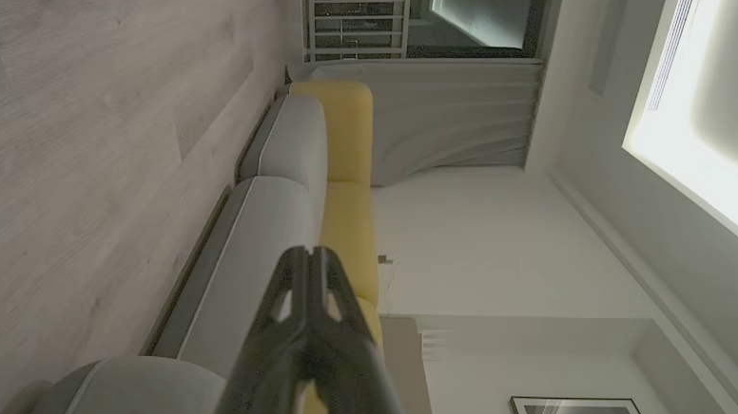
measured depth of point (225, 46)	1.8 m
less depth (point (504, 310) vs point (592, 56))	point (504, 310)
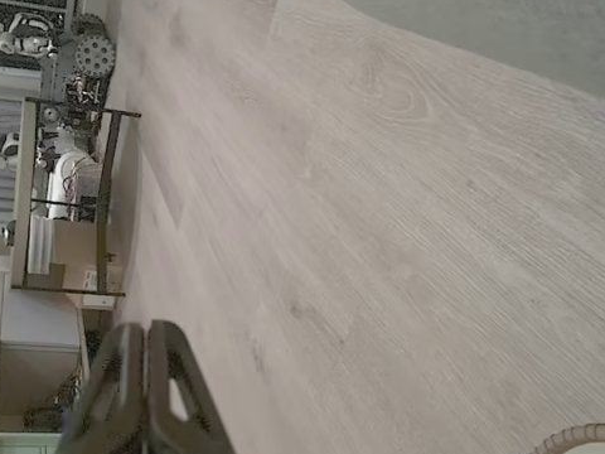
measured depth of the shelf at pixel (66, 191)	3.0 m
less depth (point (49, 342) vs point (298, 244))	point (298, 244)
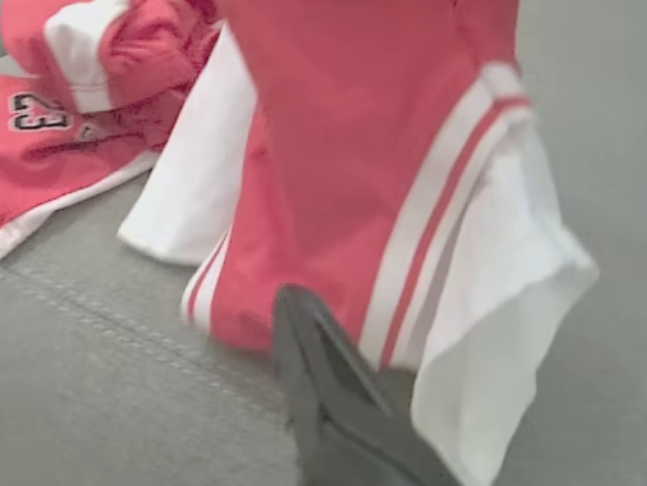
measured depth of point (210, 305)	0.3 m
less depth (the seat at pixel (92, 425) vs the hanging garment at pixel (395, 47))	the hanging garment
